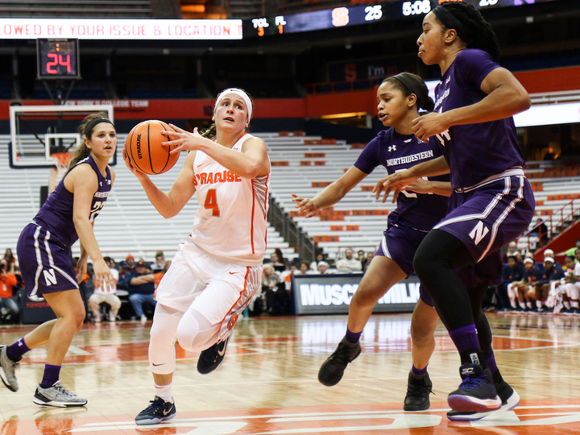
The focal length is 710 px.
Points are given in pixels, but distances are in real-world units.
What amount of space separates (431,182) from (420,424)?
137 cm

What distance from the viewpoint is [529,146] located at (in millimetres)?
27882

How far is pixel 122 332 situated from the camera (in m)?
11.8

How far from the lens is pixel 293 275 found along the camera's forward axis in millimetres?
15308

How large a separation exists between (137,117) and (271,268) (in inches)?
563

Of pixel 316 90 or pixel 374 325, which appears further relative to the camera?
pixel 316 90

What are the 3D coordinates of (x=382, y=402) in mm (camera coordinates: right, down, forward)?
(588, 1178, 4546)

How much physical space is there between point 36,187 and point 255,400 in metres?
19.8

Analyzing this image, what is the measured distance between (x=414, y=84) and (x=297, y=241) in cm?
1577

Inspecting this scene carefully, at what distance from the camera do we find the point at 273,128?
28.9 m

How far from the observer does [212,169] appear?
409cm

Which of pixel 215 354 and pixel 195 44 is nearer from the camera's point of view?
pixel 215 354

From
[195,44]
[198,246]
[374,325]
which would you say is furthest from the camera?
[195,44]

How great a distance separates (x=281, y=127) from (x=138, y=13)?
23.4 feet

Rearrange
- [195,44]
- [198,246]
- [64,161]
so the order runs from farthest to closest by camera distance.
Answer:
1. [195,44]
2. [64,161]
3. [198,246]

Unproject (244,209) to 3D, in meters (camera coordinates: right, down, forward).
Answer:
(-0.26, -0.05, 4.03)

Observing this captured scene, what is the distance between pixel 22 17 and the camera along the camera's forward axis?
24549 millimetres

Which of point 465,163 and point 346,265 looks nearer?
point 465,163

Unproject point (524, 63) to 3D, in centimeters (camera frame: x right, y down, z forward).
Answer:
(898, -590, 2739)

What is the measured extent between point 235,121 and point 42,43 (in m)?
14.0

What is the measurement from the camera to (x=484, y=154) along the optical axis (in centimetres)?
353

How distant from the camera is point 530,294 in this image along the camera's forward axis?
15403 millimetres

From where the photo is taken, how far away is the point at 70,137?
51.2 ft
